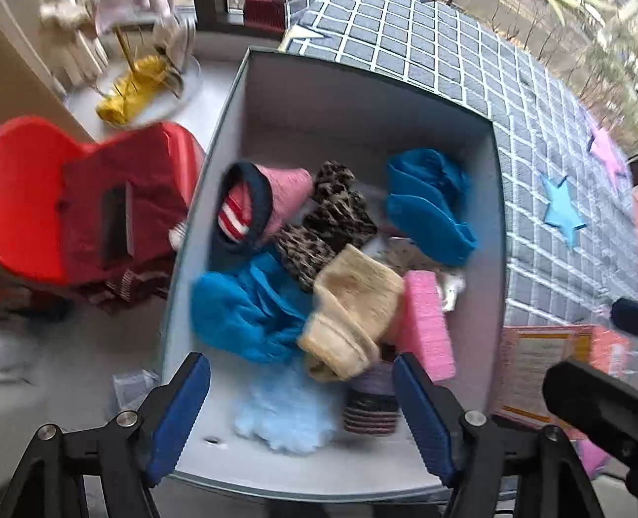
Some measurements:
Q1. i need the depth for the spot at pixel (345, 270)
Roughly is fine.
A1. Approximately 0.18 m.

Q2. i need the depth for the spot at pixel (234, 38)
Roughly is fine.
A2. Approximately 0.80 m.

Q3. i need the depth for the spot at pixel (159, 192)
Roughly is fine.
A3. Approximately 0.48 m.

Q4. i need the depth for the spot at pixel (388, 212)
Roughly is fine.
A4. Approximately 0.22 m.

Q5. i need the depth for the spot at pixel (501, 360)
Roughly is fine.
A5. Approximately 0.22 m.

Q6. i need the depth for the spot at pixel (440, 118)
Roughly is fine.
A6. Approximately 0.22 m.

